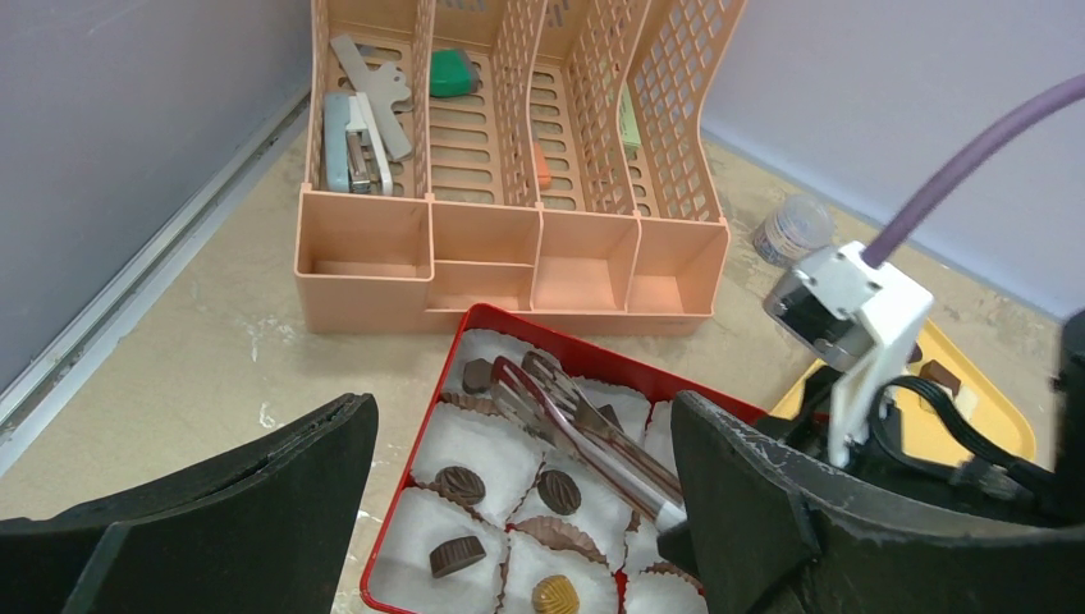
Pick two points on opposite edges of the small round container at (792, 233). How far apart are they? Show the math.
Real size ≈ 7.7 cm
Opposite edges: (765, 260), (823, 206)
Apparent size = √((823 - 765)² + (260 - 206)²) = 79 px
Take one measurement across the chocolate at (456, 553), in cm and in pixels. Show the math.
Real size ≈ 3.3 cm
Opposite edges: (431, 564), (480, 544)
Apparent size = √((480 - 431)² + (564 - 544)²) = 53 px
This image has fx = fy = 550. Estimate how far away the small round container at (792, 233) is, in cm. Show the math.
Distance from the camera = focal length × real size / apparent size = 550 × 7.7 / 79 = 53.6 cm
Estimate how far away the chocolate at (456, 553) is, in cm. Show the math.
Distance from the camera = focal length × real size / apparent size = 550 × 3.3 / 53 = 34.2 cm
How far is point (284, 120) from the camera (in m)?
0.50
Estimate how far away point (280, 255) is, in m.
0.42
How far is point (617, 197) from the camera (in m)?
0.47
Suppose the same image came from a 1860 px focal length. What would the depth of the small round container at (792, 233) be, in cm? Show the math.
Distance from the camera = focal length × real size / apparent size = 1860 × 7.7 / 79 = 181.3 cm
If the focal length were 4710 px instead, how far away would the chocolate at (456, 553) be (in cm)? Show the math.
Distance from the camera = focal length × real size / apparent size = 4710 × 3.3 / 53 = 293.3 cm
